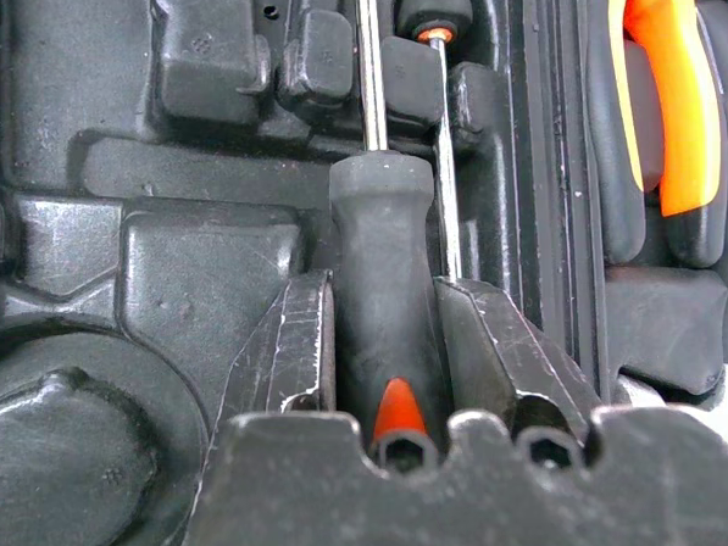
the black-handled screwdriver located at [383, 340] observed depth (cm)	8
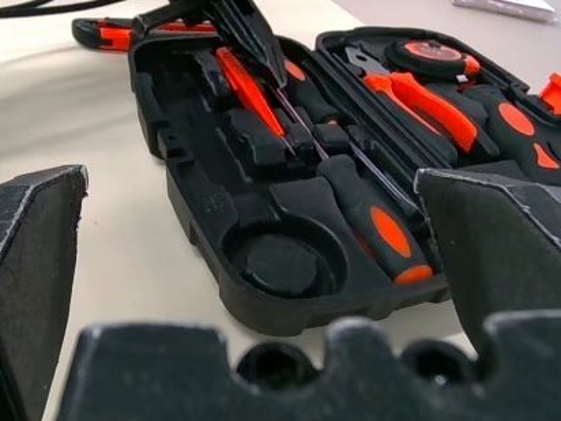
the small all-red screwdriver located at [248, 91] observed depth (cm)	35
